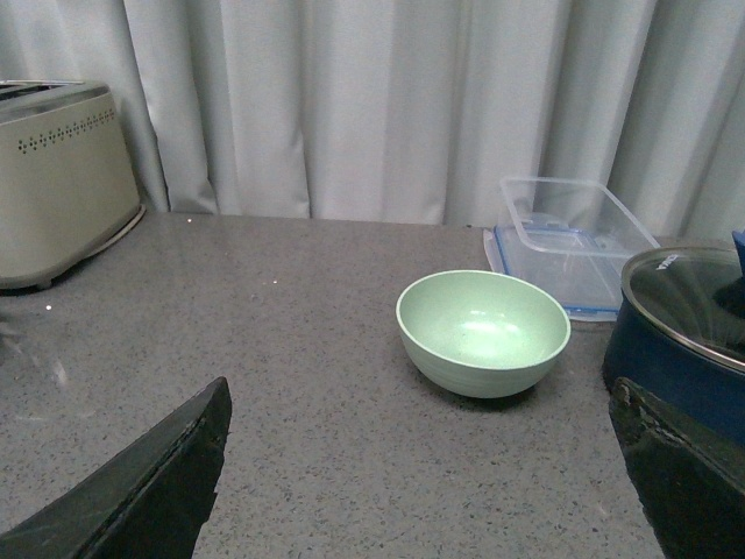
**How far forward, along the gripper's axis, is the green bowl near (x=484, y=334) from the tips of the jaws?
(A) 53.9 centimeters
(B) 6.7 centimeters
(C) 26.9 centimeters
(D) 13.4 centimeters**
(C) 26.9 centimeters

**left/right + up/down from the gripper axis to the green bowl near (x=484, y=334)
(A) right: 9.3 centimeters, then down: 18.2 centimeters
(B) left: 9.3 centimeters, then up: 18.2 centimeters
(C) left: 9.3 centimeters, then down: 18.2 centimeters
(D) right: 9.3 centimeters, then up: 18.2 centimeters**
(A) right: 9.3 centimeters, then down: 18.2 centimeters

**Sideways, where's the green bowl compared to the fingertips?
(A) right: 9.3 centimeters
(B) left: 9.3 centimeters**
(A) right: 9.3 centimeters

